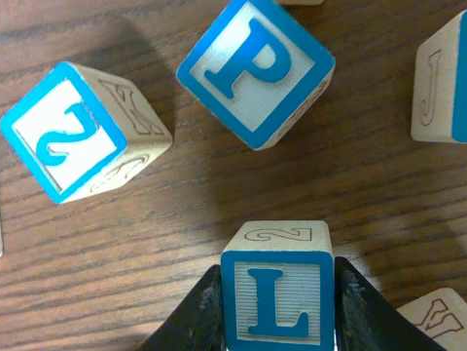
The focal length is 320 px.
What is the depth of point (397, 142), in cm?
10.4
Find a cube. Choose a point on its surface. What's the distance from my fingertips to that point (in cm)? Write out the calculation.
Where the fingertips would meet: at (269, 290), depth ≈ 9.5 cm
Cube: at (86, 133), depth ≈ 8.6 cm
Ahead = object depth − fingertip depth = 8.6 − 9.5 = -0.9 cm
Right of the fingertips ≈ -5.0 cm
Down from the fingertips ≈ -4.6 cm
Total distance = √(ahead² + right² + down²) = √((-0.9)² + (-5.0)² + (-4.6)²) = 6.9 cm
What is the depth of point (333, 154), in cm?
10.7
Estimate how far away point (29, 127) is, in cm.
8.8
